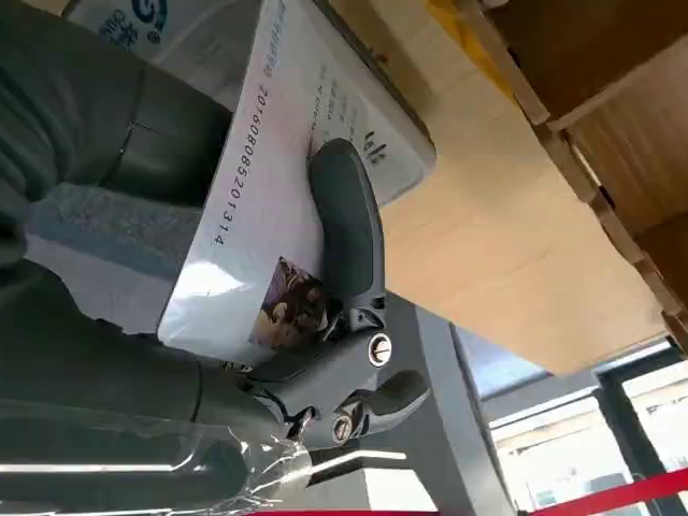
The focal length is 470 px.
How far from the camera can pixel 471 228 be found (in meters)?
0.271

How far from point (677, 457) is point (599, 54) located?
3.731m

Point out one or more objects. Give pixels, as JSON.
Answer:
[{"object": "white sensor", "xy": [204, 42]}, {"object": "card", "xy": [263, 211]}]

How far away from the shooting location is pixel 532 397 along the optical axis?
10.558 feet

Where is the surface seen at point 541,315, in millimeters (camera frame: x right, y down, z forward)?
(172, 50, 401)

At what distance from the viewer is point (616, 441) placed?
3.059 meters

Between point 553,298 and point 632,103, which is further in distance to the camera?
point 553,298

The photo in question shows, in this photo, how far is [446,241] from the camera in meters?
0.278

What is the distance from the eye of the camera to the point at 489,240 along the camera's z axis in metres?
0.287

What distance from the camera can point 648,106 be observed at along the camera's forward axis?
5.66 inches

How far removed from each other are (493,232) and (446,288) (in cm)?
6.2

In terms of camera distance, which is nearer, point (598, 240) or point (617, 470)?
point (598, 240)

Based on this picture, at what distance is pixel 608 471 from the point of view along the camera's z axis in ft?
10.159

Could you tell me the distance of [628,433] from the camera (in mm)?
2994

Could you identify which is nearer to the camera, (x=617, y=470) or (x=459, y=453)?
(x=459, y=453)

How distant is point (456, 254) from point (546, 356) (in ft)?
0.906

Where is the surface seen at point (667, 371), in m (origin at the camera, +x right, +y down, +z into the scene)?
(2.158, 0.758, 3.047)

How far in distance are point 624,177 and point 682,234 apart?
0.095 feet
